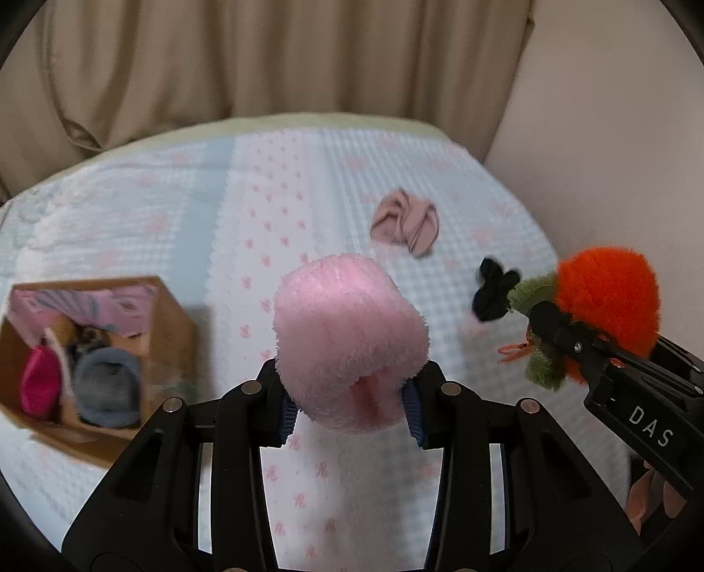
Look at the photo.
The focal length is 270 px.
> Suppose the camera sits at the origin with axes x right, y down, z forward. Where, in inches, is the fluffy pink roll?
0.0, 0.7, 3.0
